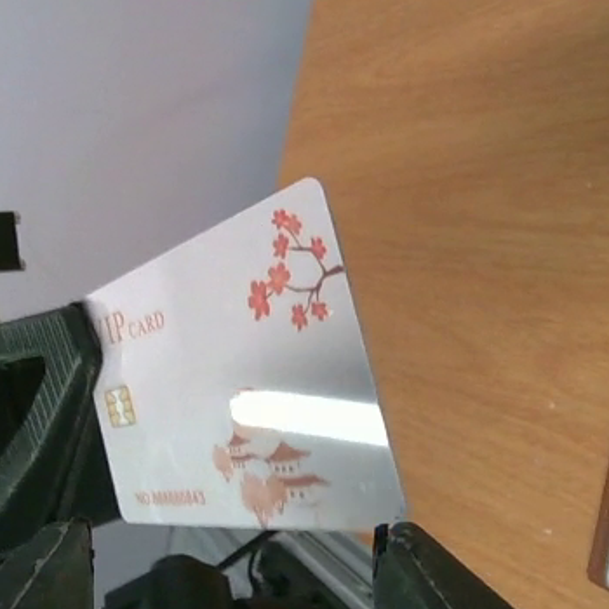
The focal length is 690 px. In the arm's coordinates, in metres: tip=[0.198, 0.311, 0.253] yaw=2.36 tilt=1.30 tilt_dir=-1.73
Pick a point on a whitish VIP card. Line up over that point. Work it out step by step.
Whitish VIP card: pixel (239, 409)
Spot straight below the gripper: right of the image
Gap right in the image ≈ -0.014 m
Gap up in the image ≈ 0.027 m
Image right, in the arm's axes = (cos(yaw), sin(yaw)) = (cos(2.36), sin(2.36)) = (-0.710, 0.704)
Image up, in the arm's axes = (-sin(yaw), cos(yaw)) = (-0.704, -0.710)
Move = gap right × image right + gap up × image up = -0.014 × (-0.710, 0.704) + 0.027 × (-0.704, -0.710) = (-0.009, -0.029) m
Target = tip + move = (0.198, 0.311) + (-0.009, -0.029) = (0.189, 0.282) m
Length of the move = √((-0.009)² + (-0.029)²) = 0.030 m
Lined up before the move (within 0.02 m)? 0.030 ≥ 0.02, so no
